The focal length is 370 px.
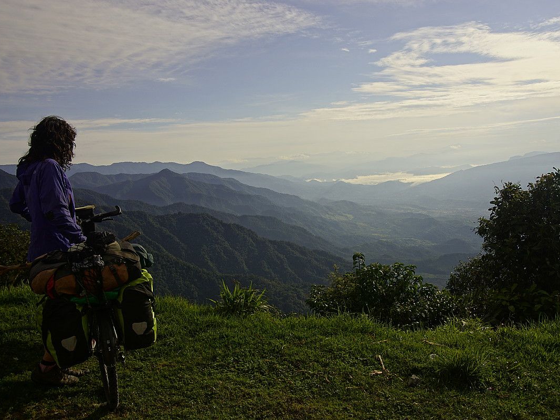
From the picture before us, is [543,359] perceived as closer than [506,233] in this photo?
Yes

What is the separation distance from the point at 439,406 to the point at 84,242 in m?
3.91

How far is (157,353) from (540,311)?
20.8 ft

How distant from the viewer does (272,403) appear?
381 cm

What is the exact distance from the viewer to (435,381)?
13.4 feet

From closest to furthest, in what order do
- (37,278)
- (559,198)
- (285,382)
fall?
1. (37,278)
2. (285,382)
3. (559,198)

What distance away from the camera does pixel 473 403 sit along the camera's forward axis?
367 centimetres

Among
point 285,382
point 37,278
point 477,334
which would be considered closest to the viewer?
point 37,278

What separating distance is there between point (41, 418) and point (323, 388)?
112 inches

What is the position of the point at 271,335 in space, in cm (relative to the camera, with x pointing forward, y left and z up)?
(541, 12, -183)

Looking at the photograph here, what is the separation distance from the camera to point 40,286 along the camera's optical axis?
3.44 meters

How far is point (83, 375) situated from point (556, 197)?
8713 millimetres

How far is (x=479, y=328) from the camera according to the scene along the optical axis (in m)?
5.46

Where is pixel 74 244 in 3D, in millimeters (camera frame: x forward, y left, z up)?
(4145, 2288, -385)

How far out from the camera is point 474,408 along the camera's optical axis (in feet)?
11.8

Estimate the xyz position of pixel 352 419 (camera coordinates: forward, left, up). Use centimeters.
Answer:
(352, -69, -199)

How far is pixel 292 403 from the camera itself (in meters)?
3.81

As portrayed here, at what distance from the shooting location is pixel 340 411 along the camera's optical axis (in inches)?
143

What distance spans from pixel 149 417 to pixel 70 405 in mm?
908

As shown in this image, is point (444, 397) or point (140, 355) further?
point (140, 355)

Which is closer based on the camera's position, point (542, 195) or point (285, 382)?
point (285, 382)

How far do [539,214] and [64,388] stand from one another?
855 centimetres

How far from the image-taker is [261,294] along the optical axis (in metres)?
6.83
